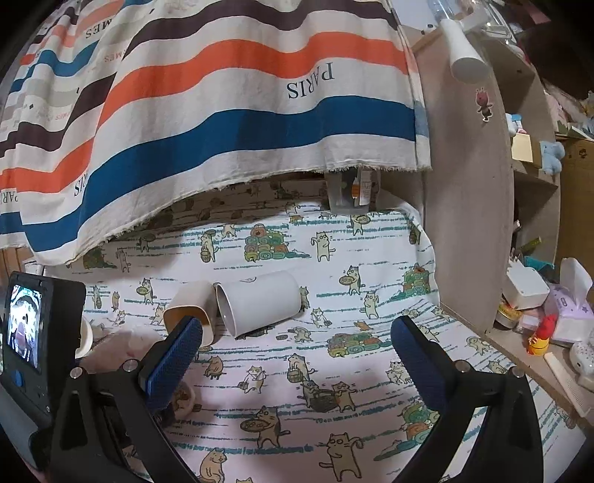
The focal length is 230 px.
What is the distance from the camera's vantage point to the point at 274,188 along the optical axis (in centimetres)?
52.3

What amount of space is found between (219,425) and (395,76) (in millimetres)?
545

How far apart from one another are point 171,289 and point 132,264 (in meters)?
0.101

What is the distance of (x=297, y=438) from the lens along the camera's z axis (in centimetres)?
15.0

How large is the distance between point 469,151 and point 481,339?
27.7 centimetres

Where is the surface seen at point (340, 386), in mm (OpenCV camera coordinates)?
(48, 148, 216)

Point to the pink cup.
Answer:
[115,353]

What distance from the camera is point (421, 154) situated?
1.063 feet

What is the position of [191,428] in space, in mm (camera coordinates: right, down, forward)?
(-103, 172, 154)

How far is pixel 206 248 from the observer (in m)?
0.376

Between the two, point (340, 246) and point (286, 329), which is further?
point (340, 246)

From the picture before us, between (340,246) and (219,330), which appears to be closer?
(219,330)

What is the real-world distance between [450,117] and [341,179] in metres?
0.226

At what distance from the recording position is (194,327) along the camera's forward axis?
100mm

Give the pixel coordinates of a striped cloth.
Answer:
(223, 112)

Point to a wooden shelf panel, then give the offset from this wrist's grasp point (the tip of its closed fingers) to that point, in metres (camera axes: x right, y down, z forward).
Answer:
(468, 186), offset (0.260, -0.135, 0.136)

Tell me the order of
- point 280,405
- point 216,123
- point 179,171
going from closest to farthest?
point 280,405 < point 216,123 < point 179,171

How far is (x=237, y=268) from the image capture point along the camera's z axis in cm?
38.6

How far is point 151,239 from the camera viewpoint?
1.194 ft

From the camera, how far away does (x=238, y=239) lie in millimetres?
380

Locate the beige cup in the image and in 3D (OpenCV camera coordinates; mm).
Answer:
(189,301), at (-150, 71, 289)
